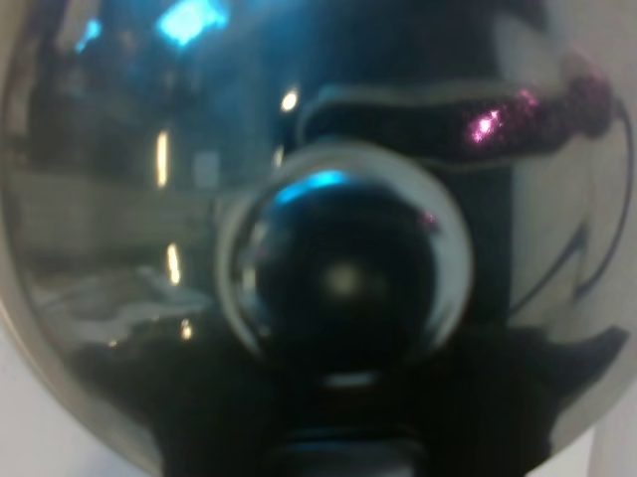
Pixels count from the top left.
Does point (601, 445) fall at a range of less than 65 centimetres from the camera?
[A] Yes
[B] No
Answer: A
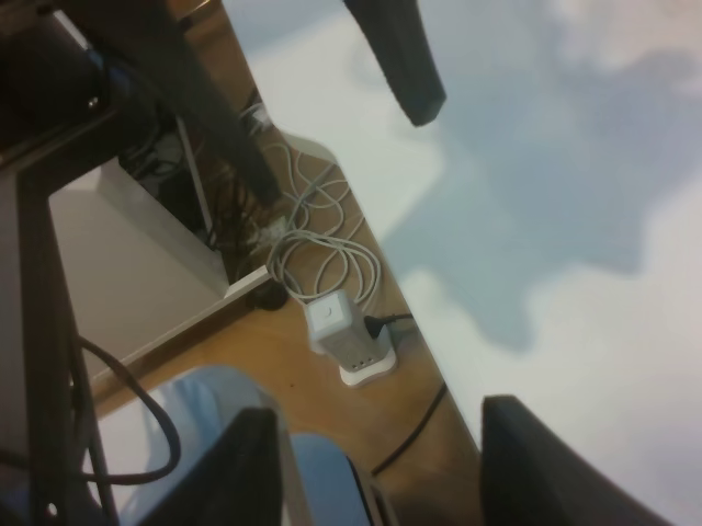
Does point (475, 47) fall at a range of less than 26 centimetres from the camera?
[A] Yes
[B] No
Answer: B
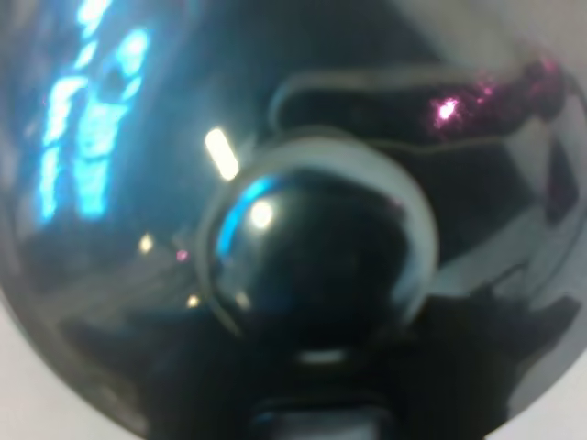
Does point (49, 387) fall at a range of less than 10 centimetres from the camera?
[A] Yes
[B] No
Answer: B
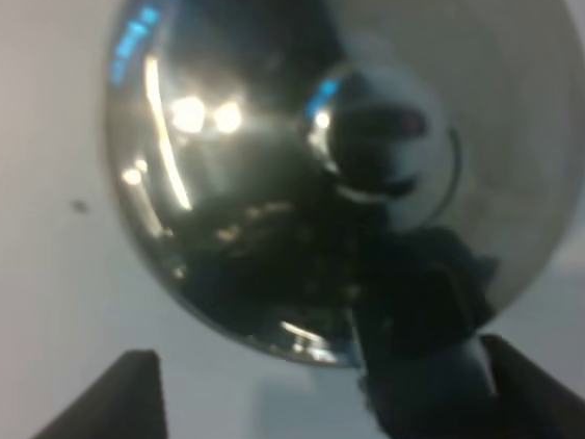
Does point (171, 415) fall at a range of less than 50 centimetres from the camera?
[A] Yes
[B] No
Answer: A
